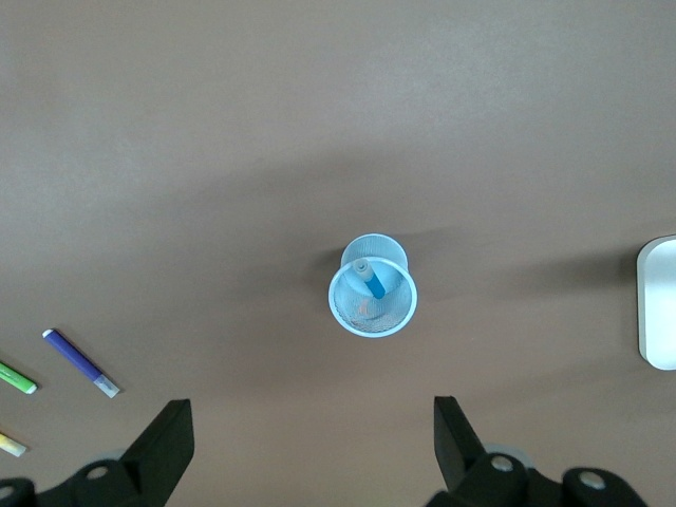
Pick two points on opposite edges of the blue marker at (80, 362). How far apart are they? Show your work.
Physical size ≈ 13.0 cm
Opposite edges: (47, 331), (115, 394)
Size in the image = √((115 - 47)² + (394 - 331)²) = 93 px
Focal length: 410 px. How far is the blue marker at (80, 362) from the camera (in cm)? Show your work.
Depth = focal length × physical size / size in the image = 410 × 13.0 / 93 = 57.3 cm
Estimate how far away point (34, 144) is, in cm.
50.0
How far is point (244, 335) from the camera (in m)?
0.555
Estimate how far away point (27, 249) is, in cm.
54.5
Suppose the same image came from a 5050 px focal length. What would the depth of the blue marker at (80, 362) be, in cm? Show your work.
Depth = focal length × physical size / size in the image = 5050 × 13.0 / 93 = 705.9 cm
